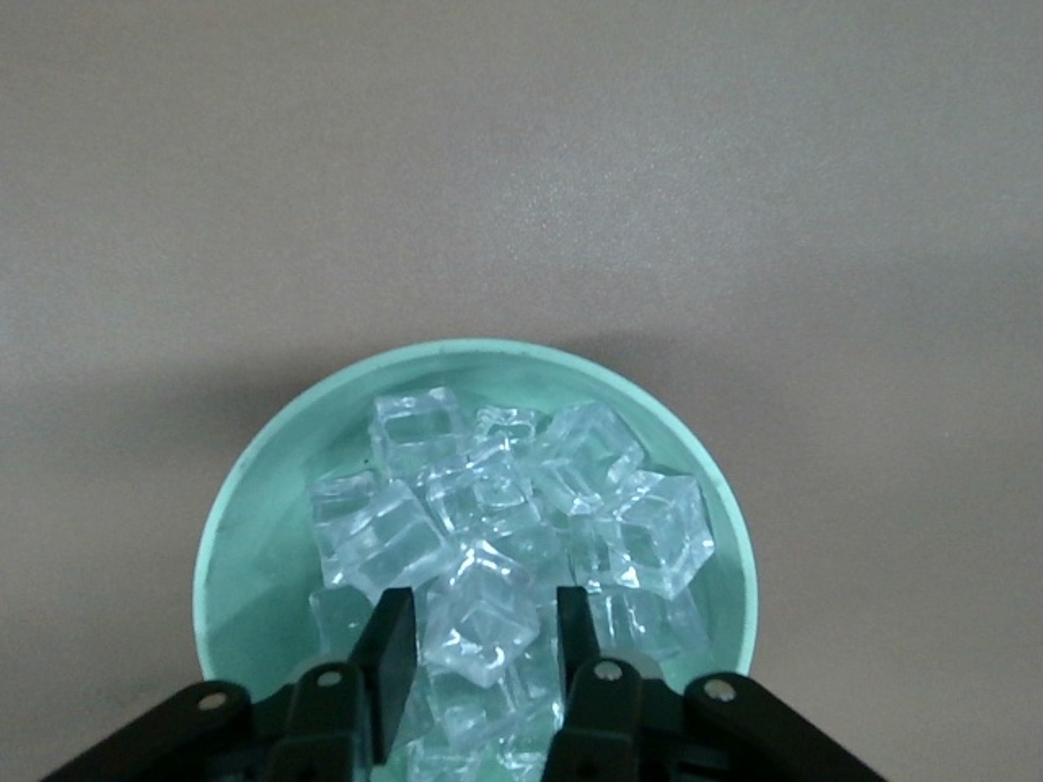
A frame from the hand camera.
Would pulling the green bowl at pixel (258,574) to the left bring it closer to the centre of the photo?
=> no
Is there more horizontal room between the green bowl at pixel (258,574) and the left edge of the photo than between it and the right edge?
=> no
